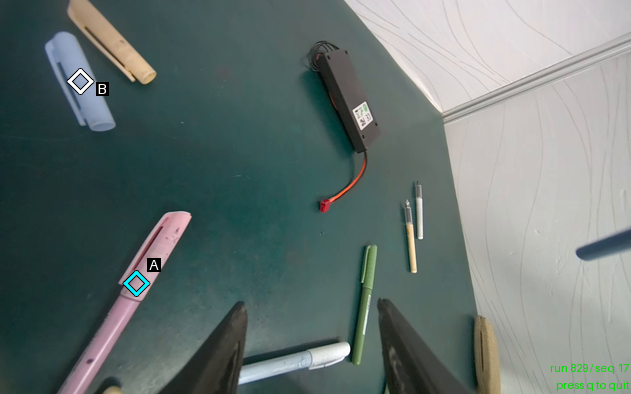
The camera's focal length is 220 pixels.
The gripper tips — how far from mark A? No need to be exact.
About 12 cm from mark A.
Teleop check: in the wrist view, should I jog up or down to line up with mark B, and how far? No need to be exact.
8 cm up relative to the gripper axis.
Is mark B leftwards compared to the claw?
Yes
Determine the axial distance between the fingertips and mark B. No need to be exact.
9 cm forward.
